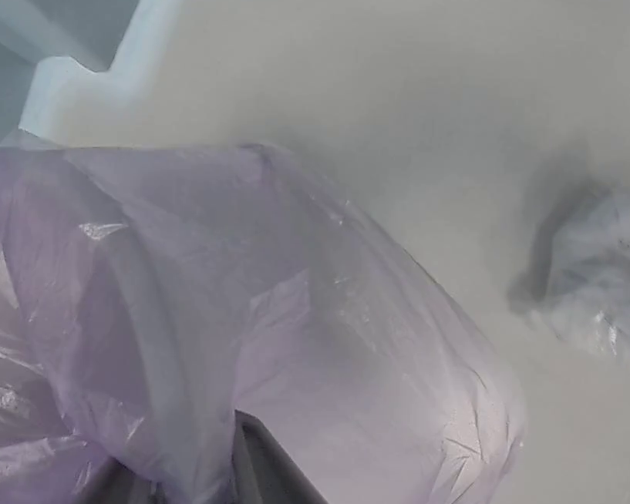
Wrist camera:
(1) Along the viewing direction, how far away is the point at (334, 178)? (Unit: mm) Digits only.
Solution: 335
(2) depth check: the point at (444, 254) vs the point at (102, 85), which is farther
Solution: point at (102, 85)
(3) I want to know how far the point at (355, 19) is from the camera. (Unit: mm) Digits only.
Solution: 344
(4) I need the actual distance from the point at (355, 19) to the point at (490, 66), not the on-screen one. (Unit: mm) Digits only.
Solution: 128
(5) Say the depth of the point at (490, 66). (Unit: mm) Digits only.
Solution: 316
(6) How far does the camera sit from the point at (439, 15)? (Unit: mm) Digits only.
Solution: 328
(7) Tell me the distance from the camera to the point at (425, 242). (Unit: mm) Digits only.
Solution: 315
